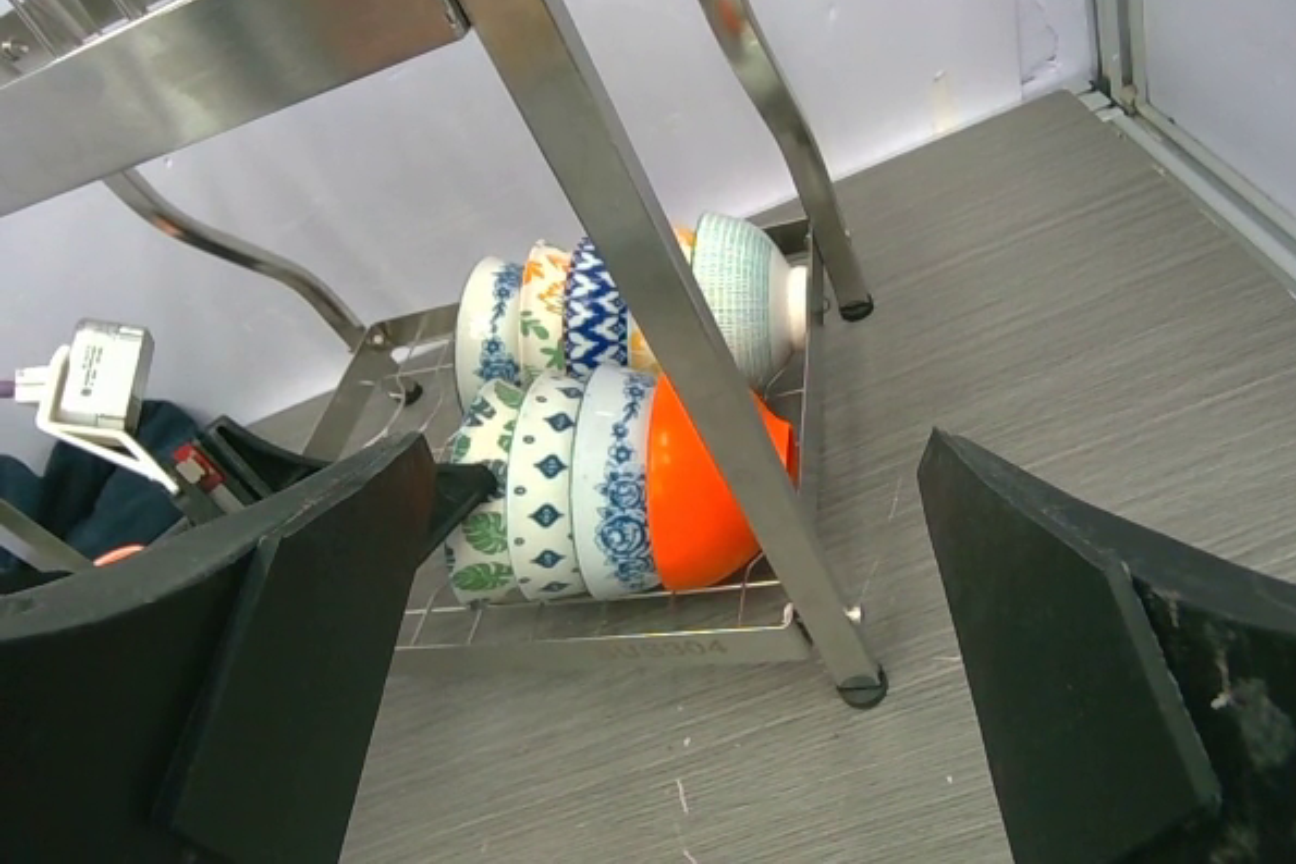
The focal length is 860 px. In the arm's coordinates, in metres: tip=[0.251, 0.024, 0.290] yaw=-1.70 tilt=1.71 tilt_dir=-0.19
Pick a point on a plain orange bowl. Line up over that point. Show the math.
Plain orange bowl: at (700, 532)
Where the gripper would land: below the image
Gap right in the image ≈ -0.067 m
Gap up in the image ≈ 0.124 m
Image right, in the arm's axes = (cos(yaw), sin(yaw)) = (cos(-1.70), sin(-1.70)) = (-0.129, -0.992)
Image up, in the arm's axes = (-sin(yaw), cos(yaw)) = (0.992, -0.129)
Move = gap right × image right + gap up × image up = -0.067 × (-0.129, -0.992) + 0.124 × (0.992, -0.129) = (0.132, 0.050) m
Goal = tip + move = (0.251, 0.024) + (0.132, 0.050) = (0.383, 0.074) m
Distance to move = √(0.132² + 0.050²) = 0.141 m
Lined up already (within 0.02 m)? 0.141 ≥ 0.02, so no
